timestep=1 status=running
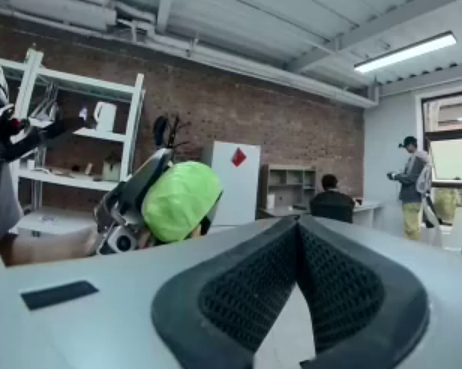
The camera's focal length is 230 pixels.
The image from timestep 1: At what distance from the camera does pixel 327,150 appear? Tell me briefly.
That's 3.62 m.
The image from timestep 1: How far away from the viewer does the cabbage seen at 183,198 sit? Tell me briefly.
The cabbage seen at 183,198 sits about 0.25 m away.
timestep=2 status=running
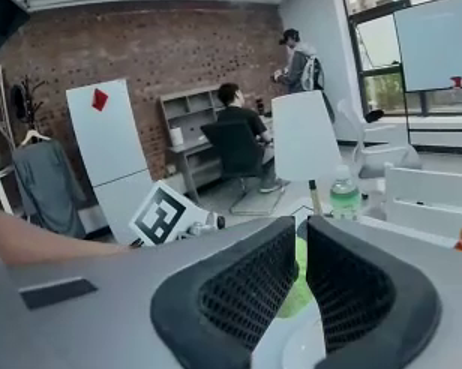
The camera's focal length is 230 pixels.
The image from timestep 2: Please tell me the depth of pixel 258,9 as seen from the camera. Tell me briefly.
Approximately 2.88 m.
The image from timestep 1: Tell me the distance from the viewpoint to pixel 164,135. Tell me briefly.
The camera is 2.38 m from pixel 164,135.
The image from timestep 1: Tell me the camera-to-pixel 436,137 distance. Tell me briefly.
2.72 m, roughly.
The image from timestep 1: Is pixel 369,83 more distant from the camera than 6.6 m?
no
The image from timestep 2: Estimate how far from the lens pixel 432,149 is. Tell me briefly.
1.98 m or so.
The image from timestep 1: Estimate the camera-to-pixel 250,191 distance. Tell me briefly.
I'd estimate 2.49 m.
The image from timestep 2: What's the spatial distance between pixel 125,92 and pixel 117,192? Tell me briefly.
Close to 0.90 m.
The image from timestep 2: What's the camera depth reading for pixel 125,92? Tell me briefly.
Looks like 1.94 m.
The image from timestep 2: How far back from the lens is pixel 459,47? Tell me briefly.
1.06 m, roughly.
